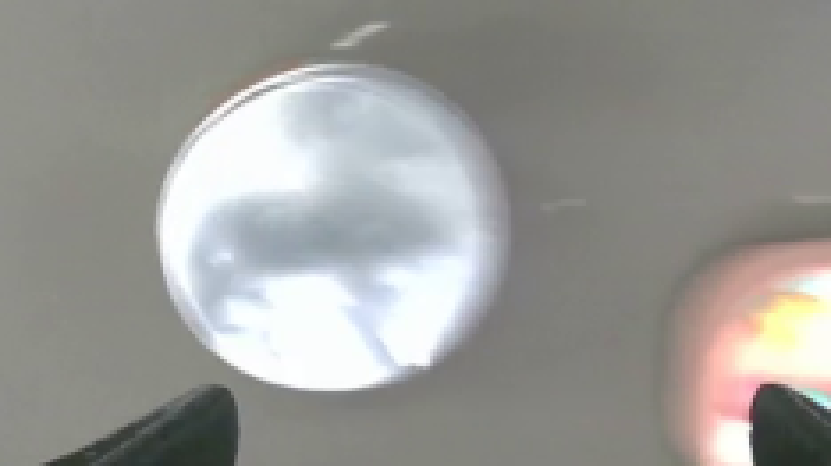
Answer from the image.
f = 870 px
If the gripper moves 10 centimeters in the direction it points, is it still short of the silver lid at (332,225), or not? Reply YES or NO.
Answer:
NO
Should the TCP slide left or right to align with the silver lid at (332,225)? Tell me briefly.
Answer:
In this image, the silver lid at (332,225) sits on the gripper's left.
